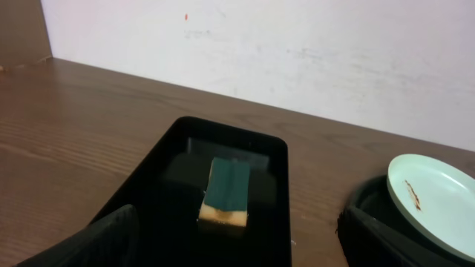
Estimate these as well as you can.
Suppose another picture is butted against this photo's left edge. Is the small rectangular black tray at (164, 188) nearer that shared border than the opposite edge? yes
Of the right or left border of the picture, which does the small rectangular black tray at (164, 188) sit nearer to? left
